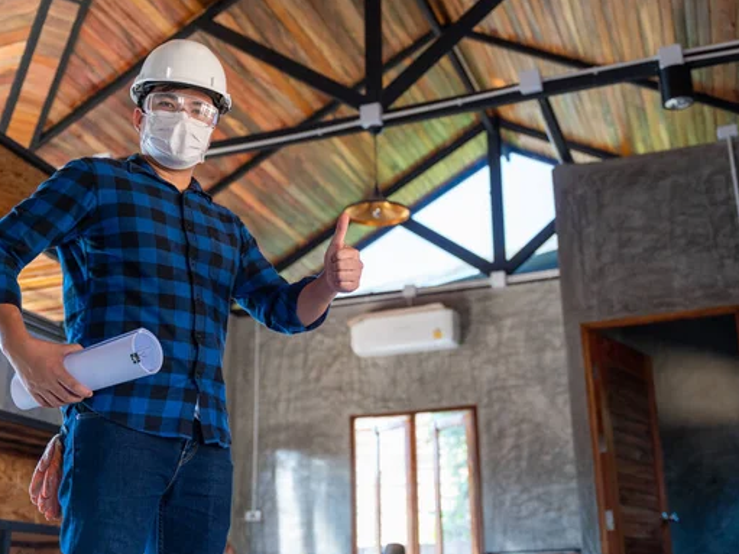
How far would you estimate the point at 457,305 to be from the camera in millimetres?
9376

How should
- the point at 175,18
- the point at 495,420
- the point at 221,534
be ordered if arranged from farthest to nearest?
the point at 495,420, the point at 175,18, the point at 221,534

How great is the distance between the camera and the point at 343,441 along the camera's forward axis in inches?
373

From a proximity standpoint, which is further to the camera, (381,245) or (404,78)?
(381,245)

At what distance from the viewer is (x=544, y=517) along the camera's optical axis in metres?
8.45

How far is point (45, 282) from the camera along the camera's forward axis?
22.3 ft

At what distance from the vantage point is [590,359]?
6170 mm

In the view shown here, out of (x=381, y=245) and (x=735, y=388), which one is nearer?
(x=735, y=388)

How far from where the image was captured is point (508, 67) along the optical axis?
27.2 feet

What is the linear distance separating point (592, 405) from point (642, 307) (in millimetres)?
730

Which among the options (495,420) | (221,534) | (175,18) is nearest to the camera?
(221,534)

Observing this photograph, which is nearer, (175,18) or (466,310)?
(175,18)

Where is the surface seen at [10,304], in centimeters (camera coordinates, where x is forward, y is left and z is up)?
(119, 44, -3)

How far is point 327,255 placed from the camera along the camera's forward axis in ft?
4.69

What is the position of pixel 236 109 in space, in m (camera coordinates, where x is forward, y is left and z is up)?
(8.16, 1.14, 1.44)

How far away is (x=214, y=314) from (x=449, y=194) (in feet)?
27.9

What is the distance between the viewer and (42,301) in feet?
24.2

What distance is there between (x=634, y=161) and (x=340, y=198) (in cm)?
401

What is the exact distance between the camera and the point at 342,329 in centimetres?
987

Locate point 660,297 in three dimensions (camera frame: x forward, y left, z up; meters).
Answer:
(6.12, -1.88, -0.13)

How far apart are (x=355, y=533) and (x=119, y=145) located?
420cm

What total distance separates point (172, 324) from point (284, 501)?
8609 mm

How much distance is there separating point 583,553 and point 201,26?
15.2ft
